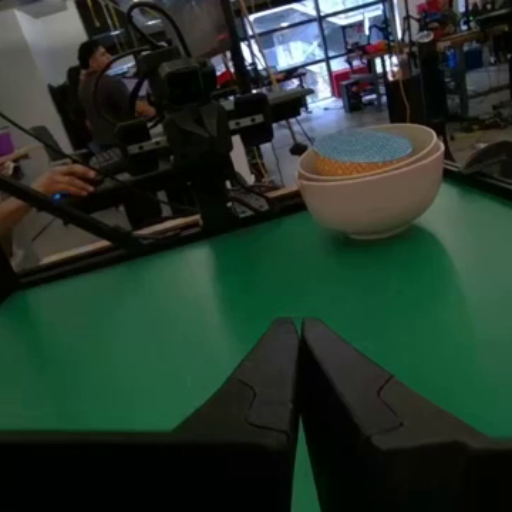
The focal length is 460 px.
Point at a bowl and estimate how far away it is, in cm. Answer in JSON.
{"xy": [367, 206], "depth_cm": 51.5}
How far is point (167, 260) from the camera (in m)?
0.691
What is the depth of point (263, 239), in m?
0.670
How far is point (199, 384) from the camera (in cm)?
39.1
